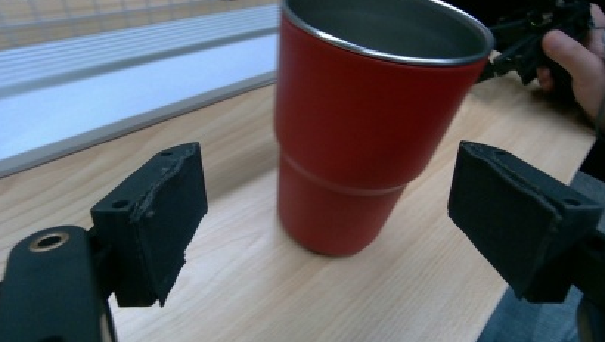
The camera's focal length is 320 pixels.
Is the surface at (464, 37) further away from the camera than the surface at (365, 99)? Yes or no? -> yes
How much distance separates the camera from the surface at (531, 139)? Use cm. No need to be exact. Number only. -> 33
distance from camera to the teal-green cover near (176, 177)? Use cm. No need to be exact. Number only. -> not in view
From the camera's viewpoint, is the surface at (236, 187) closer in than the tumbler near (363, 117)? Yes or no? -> no
